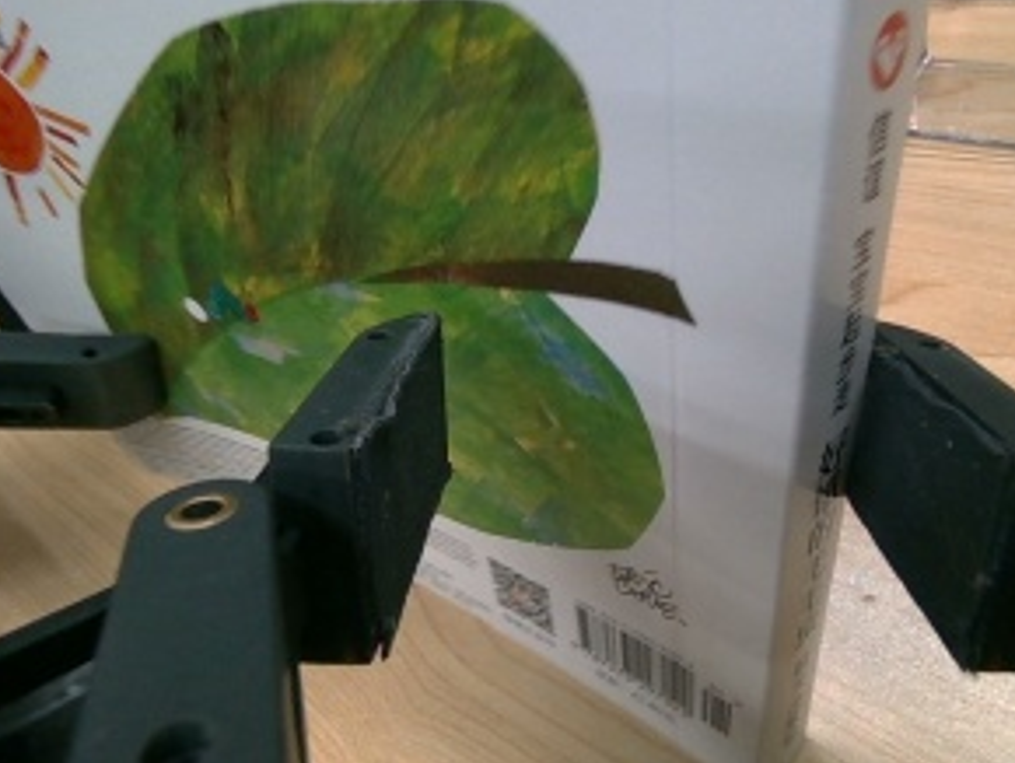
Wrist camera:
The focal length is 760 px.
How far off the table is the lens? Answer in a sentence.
The camera is at 14.9 cm.
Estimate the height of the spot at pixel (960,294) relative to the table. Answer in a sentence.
It's 0.0 cm up.
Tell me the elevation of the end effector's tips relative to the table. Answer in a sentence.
The drop is 6.6 cm.
